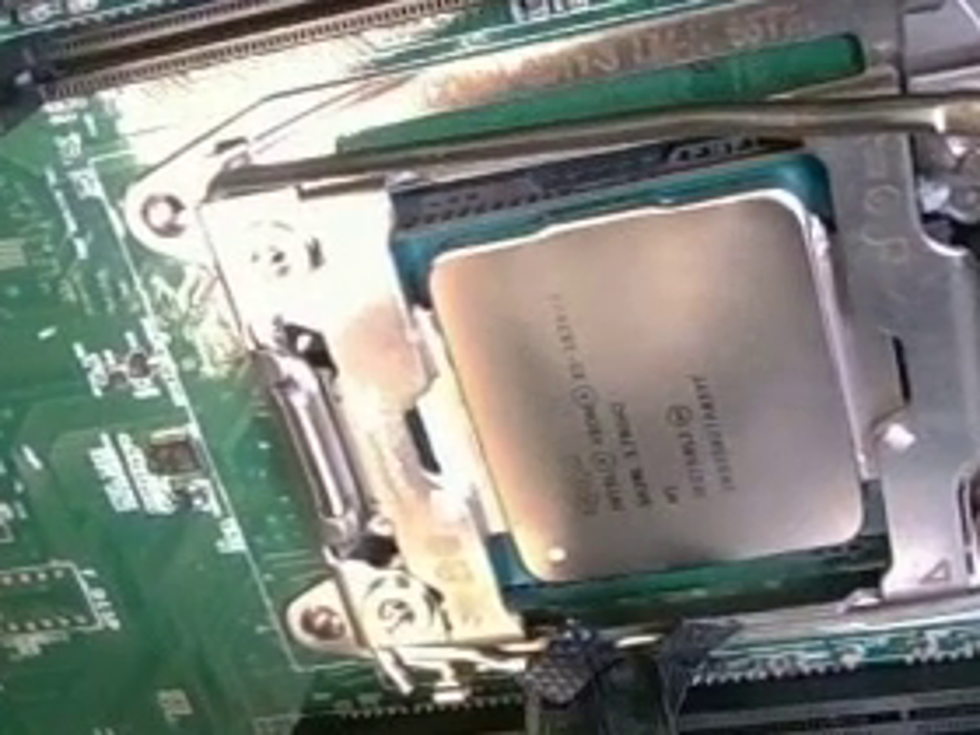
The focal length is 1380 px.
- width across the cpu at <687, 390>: 1.6 in.
